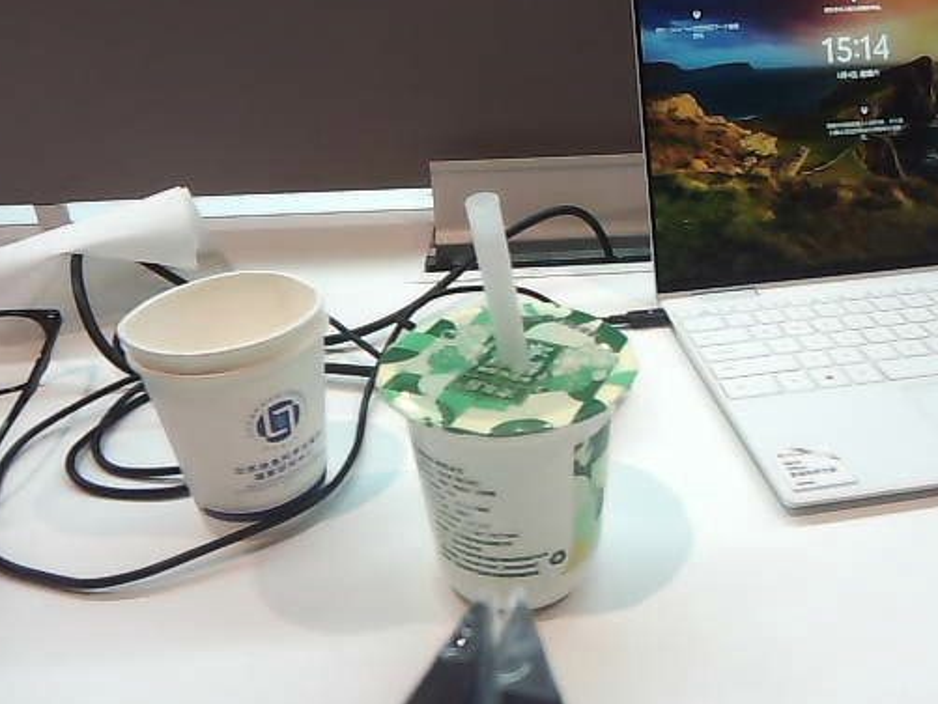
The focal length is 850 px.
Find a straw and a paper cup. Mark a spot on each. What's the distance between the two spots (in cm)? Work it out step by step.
Straw: pixel (483, 208), depth ≈ 26.4 cm
Paper cup: pixel (225, 350), depth ≈ 31.1 cm
Offset in the image plane ≈ 11.0 cm
Depth offset = 31.1 - 26.4 = 4.7 cm
Straight-line distance = sqrt(offset in the image plane^2 + depth offset^2) = sqrt(11.0^2 + 4.7^2) = 12.0 cm
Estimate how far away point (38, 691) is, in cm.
29.0
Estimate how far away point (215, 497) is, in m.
0.347
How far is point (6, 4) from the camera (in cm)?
62.6
